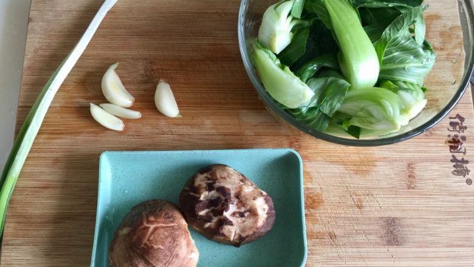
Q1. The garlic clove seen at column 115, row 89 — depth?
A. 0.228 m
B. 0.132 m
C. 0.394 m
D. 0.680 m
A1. C

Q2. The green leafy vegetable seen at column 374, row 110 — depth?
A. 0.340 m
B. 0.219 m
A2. A

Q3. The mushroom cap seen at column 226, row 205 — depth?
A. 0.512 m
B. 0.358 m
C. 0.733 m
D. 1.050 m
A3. B

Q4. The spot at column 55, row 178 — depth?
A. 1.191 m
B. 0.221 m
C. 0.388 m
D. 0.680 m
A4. C

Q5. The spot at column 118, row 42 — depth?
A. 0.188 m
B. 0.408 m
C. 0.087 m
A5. B

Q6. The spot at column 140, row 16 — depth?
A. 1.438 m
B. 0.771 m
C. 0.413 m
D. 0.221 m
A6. C

